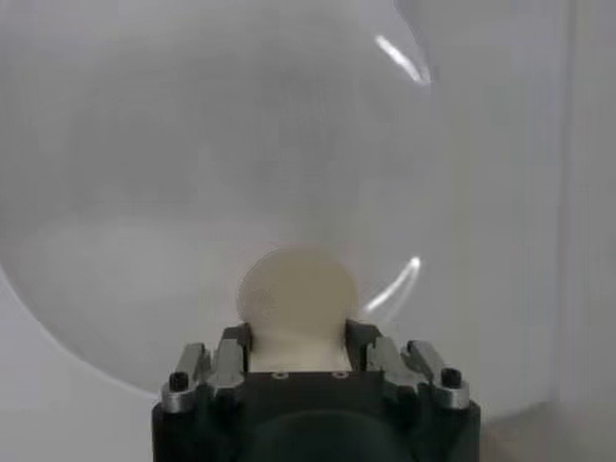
Which sits closer to the camera, the surface at (304, 207) or the plate at (167, 163), in this frame? Reply in plain English. The plate at (167, 163).
Which is closer to the camera if you compare the surface at (531, 432) and the surface at (200, 337)? Reply in plain English. Looks like the surface at (200, 337).
Camera-to-surface at (336, 188) range in mm? Reply in plain English. Maybe 328 mm.
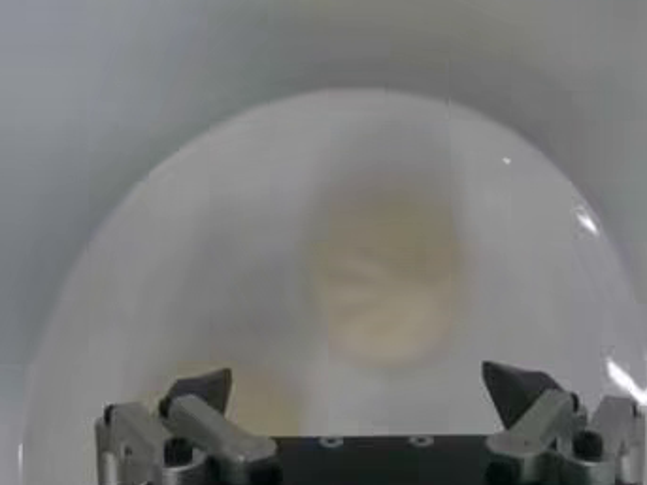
Which sits closer to the camera, the surface at (621, 112) or the plate at (159, 257), in this frame? Reply in plain English. The plate at (159, 257).
Which is closer to the camera if you compare the surface at (395, 65) and the surface at (46, 216)? Reply in plain English. Looks like the surface at (46, 216).
Camera-to-baozi at (381, 276) range in mm? Reply in plain English. Maybe 321 mm.
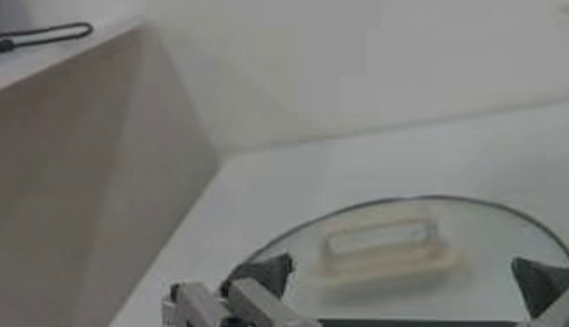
Which sits closer to the camera, the surface at (495, 172) or the cover at (381, 248), in this frame? Reply in plain English. The cover at (381, 248).
Which is closer to the camera if you compare the surface at (35, 47) and the surface at (348, 18)? Reply in plain English. Looks like the surface at (35, 47).
Camera-to-surface at (227, 40) range in mm? Reply in plain English. Maybe 743 mm.
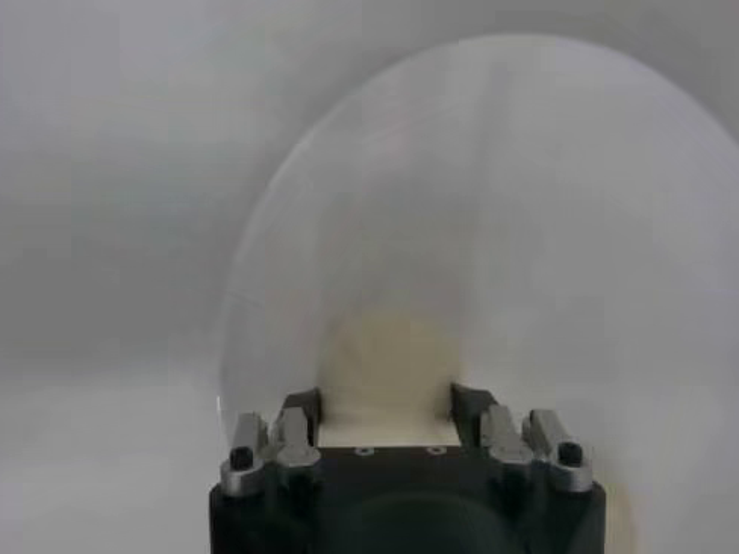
Which sits closer to the camera, the surface at (38, 506) or the plate at (559, 226), in this frame? Reply in plain English. The surface at (38, 506).
Which is closer to the camera if you compare the surface at (556, 364) and the surface at (420, 68)? Reply in plain English. Looks like the surface at (420, 68).
Camera-to-surface at (465, 525) range in mm? Reply in plain English. Maybe 127 mm.
